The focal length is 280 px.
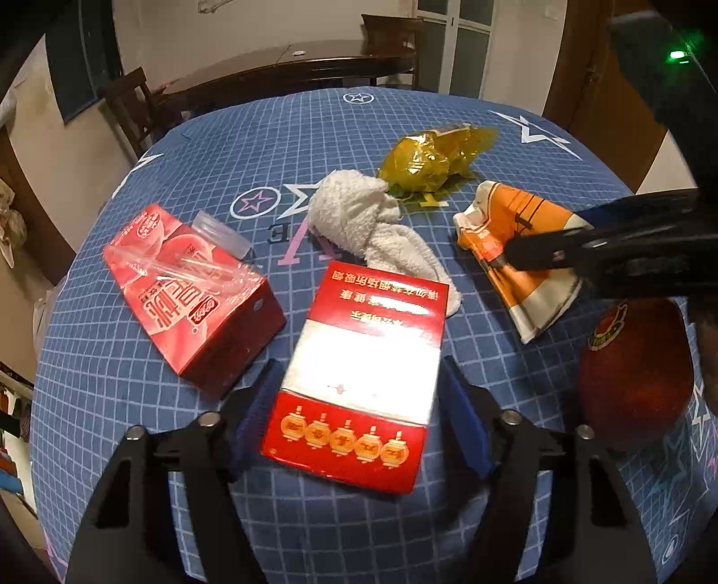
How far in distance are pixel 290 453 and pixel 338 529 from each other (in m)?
0.040

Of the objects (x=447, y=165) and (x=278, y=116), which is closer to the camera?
(x=447, y=165)

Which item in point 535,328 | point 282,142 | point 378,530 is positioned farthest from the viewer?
point 282,142

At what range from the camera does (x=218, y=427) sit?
0.227 ft

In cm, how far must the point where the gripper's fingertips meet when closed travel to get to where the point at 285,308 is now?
4.9

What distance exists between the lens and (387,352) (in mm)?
107

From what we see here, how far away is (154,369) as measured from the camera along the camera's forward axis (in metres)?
0.115

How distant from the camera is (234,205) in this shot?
185 mm

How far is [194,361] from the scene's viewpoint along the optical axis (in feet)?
0.284

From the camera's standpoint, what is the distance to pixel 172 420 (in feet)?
0.335

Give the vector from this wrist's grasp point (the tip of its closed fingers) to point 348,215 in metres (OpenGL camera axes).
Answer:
(-0.007, 0.075, -0.003)

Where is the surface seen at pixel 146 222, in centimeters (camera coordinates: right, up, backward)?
(-13.5, 4.7, -12.9)

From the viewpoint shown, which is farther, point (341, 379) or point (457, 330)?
point (457, 330)

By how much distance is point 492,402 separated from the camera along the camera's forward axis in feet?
0.274

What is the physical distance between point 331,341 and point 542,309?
0.098 metres

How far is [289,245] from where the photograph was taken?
161mm

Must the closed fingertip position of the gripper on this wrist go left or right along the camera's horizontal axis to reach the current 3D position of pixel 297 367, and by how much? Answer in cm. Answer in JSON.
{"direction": "left", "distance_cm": 2.5}

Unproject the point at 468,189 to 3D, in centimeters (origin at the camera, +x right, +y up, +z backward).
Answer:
(8.3, 8.4, -19.3)

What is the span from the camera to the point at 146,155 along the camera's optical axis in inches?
10.83

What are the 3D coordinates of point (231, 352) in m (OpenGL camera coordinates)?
(-0.055, -0.024, -0.105)

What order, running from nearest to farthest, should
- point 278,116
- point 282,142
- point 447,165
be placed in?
1. point 447,165
2. point 282,142
3. point 278,116

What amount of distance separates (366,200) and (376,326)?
0.210 ft

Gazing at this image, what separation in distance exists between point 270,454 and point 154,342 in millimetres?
65

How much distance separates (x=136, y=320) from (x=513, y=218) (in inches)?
9.10

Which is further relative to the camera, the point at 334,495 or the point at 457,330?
the point at 457,330

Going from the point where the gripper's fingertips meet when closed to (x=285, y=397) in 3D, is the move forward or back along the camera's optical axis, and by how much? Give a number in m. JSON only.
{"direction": "back", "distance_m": 0.032}

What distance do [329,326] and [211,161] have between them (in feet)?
0.778
